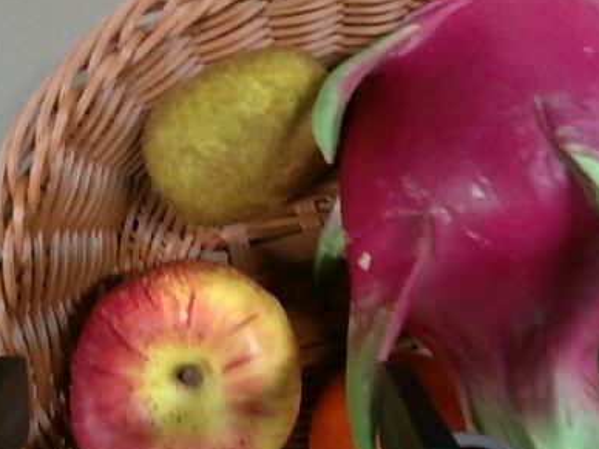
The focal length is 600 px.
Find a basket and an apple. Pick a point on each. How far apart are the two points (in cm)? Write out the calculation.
Basket: pixel (74, 218), depth ~ 19.3 cm
Apple: pixel (184, 391), depth ~ 16.9 cm
Difference across the image ~ 6.0 cm
Depth difference = 19.3 - 16.9 = 2.4 cm
Distance = sqrt(difference across the image**2 + depth difference**2) = sqrt(6.0**2 + 2.4**2) = 6.5 cm
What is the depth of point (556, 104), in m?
0.132
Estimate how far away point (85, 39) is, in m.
0.175
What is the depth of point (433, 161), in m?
0.140
